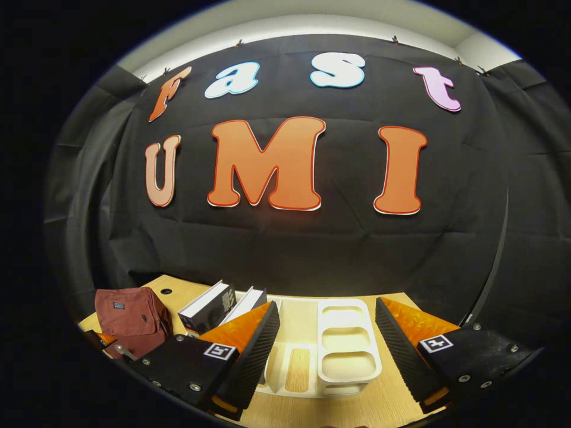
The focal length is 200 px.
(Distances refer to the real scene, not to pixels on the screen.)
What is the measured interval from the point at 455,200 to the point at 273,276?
0.685 metres

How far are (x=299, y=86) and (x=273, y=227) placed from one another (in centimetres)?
51.3

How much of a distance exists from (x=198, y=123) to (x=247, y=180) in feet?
1.042

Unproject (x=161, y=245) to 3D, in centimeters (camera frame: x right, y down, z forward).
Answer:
(-55.1, 14.5, 69.5)

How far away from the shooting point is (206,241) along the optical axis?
2.048 feet

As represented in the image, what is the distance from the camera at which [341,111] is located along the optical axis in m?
0.454

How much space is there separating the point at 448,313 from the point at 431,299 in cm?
14.9

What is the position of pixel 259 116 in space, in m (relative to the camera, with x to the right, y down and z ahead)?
(-0.092, -0.330, 0.503)

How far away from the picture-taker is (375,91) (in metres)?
0.428

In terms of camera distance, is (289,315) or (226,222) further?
(226,222)

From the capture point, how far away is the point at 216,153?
1.763 ft

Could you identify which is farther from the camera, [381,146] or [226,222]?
[226,222]

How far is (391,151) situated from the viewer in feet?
1.425

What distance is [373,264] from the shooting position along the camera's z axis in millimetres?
541

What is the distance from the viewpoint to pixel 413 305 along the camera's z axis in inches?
19.28

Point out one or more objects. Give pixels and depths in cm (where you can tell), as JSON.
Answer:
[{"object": "schoolbag", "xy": [129, 318]}, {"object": "bookshelf", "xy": [348, 351], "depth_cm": 21.1}]

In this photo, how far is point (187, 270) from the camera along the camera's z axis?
2.298 feet

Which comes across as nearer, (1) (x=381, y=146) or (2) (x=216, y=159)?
(1) (x=381, y=146)
